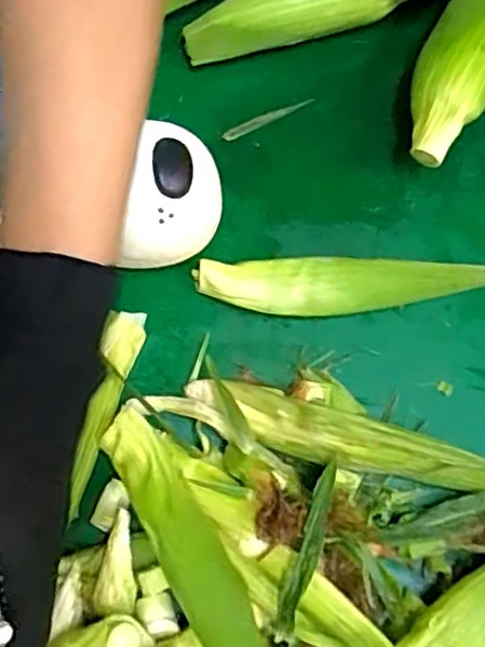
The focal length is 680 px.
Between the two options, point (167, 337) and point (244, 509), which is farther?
point (167, 337)

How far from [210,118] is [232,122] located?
2.0 cm

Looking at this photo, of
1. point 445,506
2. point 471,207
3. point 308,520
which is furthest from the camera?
point 471,207

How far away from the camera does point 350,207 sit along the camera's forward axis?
0.551 m

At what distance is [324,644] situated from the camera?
1.324 feet

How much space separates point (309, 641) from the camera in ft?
1.332

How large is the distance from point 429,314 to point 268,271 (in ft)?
0.423

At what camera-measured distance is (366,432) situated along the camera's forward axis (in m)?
0.462

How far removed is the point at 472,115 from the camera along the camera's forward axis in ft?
1.696

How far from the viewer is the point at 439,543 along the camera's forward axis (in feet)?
1.546

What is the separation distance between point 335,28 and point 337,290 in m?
0.242

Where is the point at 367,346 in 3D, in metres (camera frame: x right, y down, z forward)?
(0.092, 0.013, 0.518)

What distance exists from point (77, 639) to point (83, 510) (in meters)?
0.091

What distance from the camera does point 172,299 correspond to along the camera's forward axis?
0.521 meters

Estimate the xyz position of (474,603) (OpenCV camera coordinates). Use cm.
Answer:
(13.4, 15.7, 43.9)

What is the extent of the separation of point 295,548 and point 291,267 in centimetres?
18.2

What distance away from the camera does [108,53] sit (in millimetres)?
257

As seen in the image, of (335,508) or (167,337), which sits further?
(167,337)

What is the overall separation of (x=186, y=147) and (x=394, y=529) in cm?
28.9

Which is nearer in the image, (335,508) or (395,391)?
(335,508)

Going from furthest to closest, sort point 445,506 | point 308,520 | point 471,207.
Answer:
1. point 471,207
2. point 445,506
3. point 308,520

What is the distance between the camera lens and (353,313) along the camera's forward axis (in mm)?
516

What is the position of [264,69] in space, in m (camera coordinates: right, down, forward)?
(0.020, -0.227, 0.575)
